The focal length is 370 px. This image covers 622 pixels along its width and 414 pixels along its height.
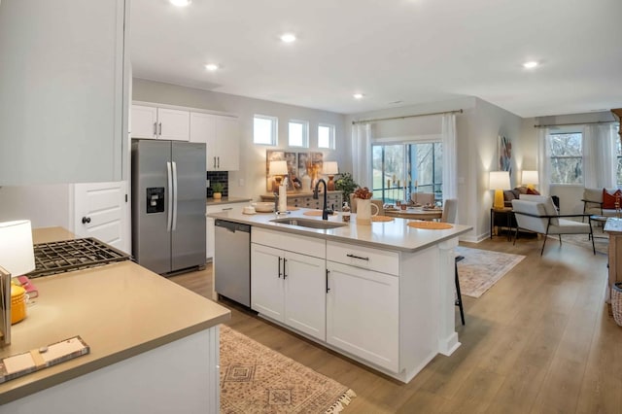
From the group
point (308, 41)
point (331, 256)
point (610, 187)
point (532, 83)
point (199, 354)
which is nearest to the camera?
point (199, 354)

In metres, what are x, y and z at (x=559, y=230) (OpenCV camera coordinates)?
(3.74, 0.36, 5.56)

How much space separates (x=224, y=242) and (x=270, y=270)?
71cm

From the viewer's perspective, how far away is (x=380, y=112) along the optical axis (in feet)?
24.2

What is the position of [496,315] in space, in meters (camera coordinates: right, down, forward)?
(1.68, 0.98, 3.35)

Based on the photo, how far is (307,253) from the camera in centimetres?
270

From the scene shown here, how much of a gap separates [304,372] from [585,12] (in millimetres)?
3481

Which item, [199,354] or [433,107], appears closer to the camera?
[199,354]

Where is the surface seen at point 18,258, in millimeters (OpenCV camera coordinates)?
(-979, 174, 1237)

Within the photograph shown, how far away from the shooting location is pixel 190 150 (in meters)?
4.68

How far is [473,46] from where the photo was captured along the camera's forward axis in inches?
144

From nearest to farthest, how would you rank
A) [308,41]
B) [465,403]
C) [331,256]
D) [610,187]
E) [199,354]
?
[199,354], [465,403], [331,256], [308,41], [610,187]

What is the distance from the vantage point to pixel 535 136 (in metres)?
8.68

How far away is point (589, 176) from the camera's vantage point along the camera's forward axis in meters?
8.03

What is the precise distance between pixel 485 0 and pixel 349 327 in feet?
8.35

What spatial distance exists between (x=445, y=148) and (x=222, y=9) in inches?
189

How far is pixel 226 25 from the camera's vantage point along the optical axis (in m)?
3.14

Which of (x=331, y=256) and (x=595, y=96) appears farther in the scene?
(x=595, y=96)

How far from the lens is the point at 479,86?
5.43 metres

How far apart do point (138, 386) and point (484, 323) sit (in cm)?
296

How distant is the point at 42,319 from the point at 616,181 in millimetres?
10053

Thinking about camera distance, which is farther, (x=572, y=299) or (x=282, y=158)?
(x=282, y=158)

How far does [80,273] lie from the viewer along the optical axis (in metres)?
1.60
